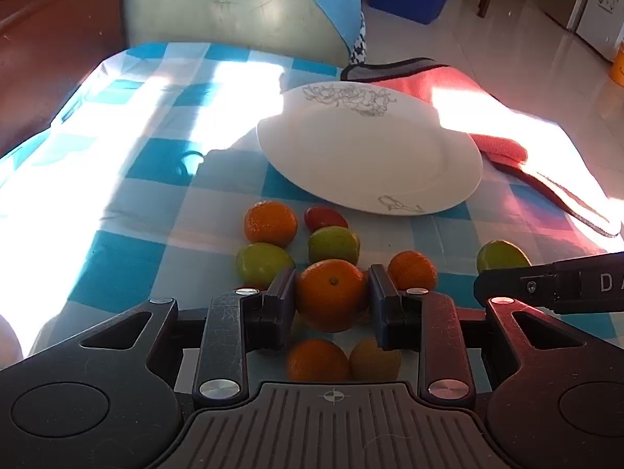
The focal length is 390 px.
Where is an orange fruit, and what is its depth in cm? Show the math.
Pixel: (269, 221)
Edge pixels: (244, 219), (297, 226)
Size in the image = √((297 − 244)² + (226 − 219)²) = 53 px
Physical size ≈ 3.4 cm
Distance = focal length × physical size / size in the image = 390 × 3.4 / 53 = 25.0 cm
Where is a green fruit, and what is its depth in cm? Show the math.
Pixel: (327, 243)
Edge pixels: (308, 244), (359, 245)
Size in the image = √((359 − 308)² + (245 − 244)²) = 51 px
Physical size ≈ 3.2 cm
Distance = focal length × physical size / size in the image = 390 × 3.2 / 51 = 24.5 cm
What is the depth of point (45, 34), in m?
0.282
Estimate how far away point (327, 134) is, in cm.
35.6
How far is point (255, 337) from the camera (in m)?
0.100
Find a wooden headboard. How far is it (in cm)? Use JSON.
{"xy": [35, 13], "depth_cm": 25.6}
